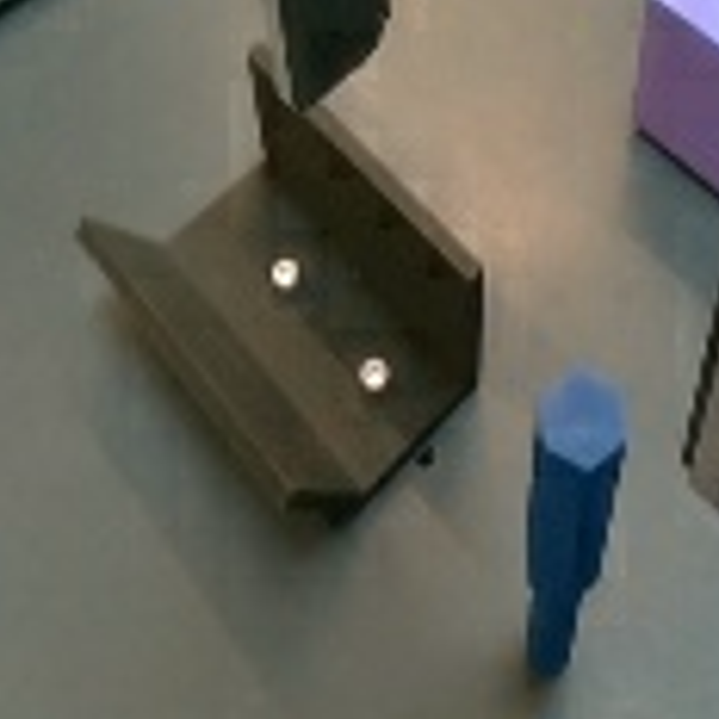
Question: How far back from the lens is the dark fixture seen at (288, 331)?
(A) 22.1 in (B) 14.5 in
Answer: (B) 14.5 in

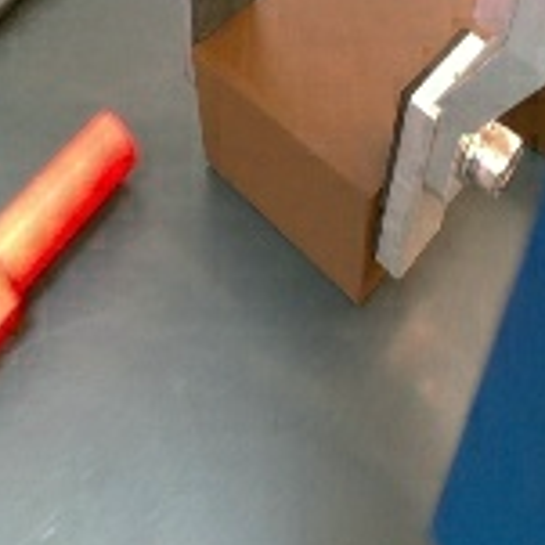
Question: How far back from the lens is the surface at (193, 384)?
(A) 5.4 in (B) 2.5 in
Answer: (A) 5.4 in

